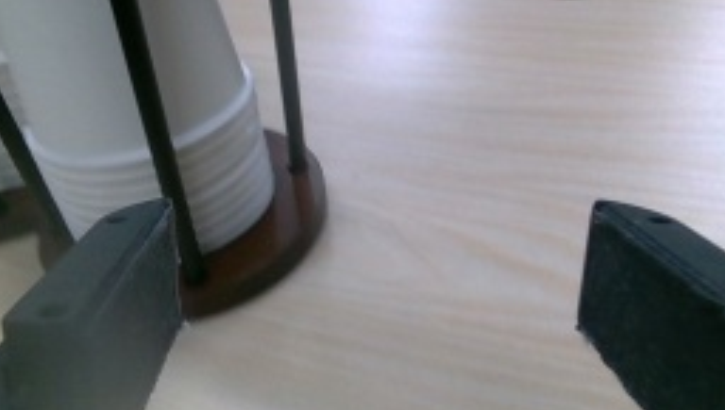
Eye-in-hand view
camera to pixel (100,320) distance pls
About 2.7 inches
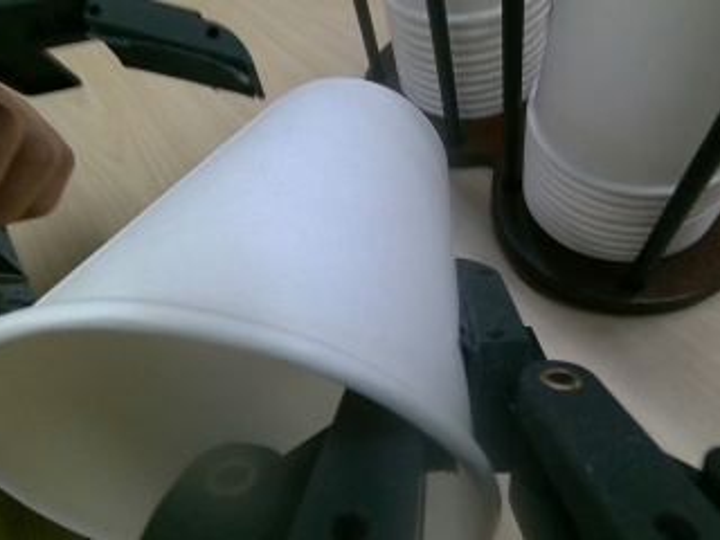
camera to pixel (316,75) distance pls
About 11.5 inches
